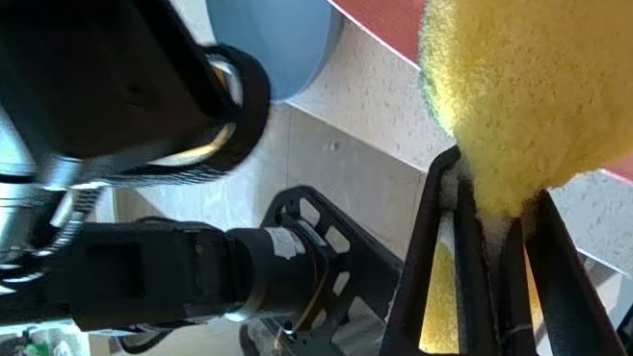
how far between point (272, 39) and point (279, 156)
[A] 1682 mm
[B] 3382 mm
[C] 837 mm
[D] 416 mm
A
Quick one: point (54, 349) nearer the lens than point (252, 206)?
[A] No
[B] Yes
B
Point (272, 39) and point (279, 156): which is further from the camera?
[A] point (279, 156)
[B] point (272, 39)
A
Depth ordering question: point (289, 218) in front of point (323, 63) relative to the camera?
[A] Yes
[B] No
B
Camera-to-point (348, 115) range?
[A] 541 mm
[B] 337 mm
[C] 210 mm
A
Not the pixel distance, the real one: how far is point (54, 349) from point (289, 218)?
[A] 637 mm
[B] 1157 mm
B
